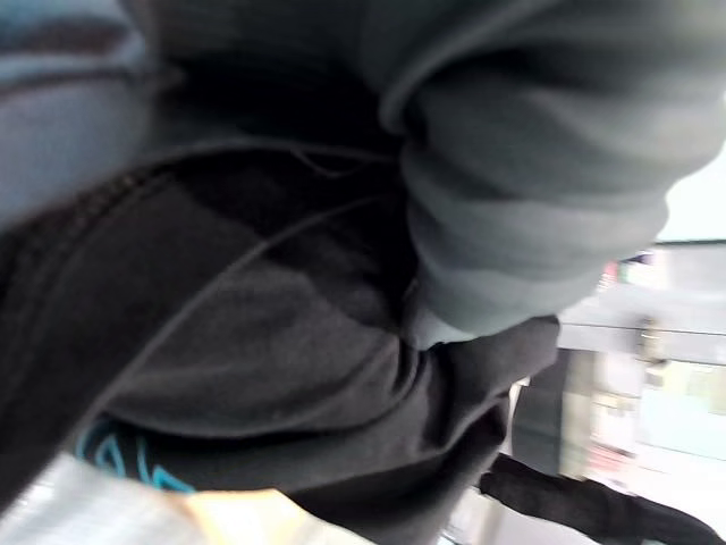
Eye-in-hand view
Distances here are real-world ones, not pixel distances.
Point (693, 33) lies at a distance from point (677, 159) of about 3.7 centimetres.
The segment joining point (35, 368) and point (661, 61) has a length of 20.6 centimetres.
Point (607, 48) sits 8.4 centimetres from the camera.
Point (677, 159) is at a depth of 10.5 centimetres.
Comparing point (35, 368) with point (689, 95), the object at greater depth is point (35, 368).
